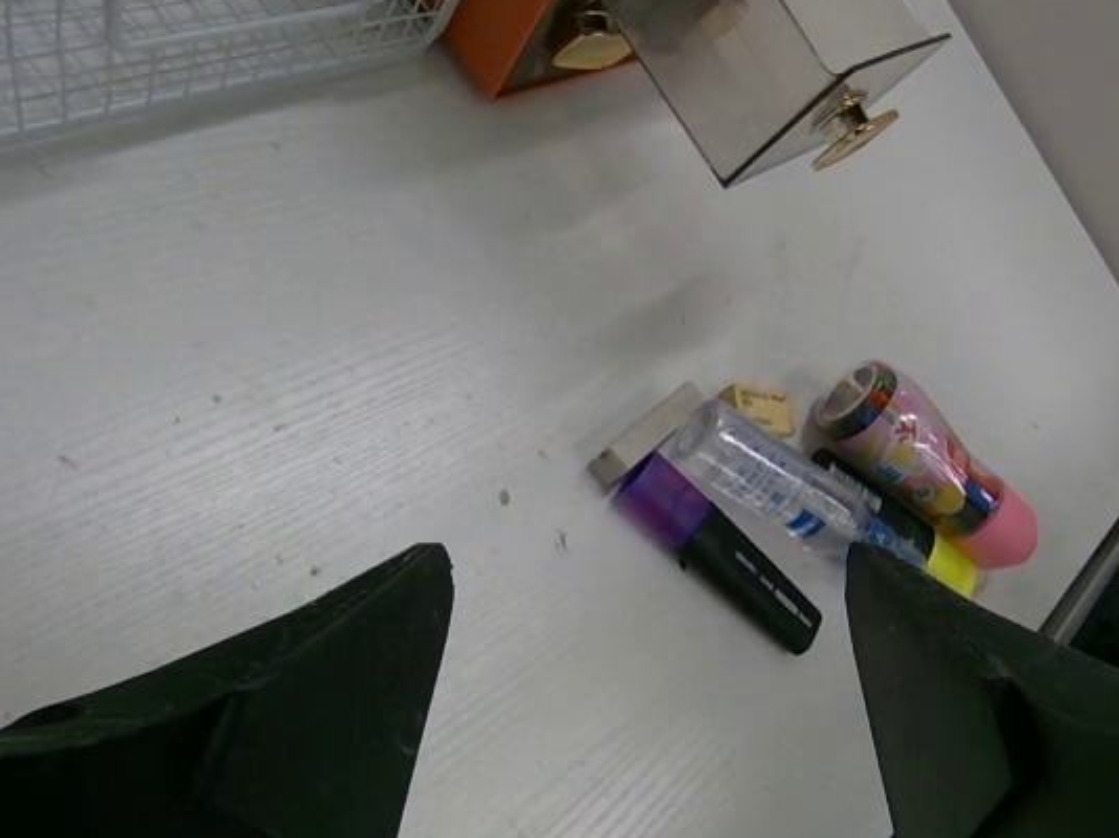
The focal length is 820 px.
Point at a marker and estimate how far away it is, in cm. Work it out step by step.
Pixel: (656, 495)
Endpoints: (703, 577), (743, 534)
Size in pixels = sqrt((743 - 703)^2 + (577 - 534)^2) = 59 px
True size: about 2.4 cm
Distance = focal length * true size / size in pixels = 820 * 2.4 / 59 = 33.4 cm
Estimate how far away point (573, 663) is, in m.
0.294
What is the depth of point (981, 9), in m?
0.647
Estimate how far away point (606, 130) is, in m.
0.390
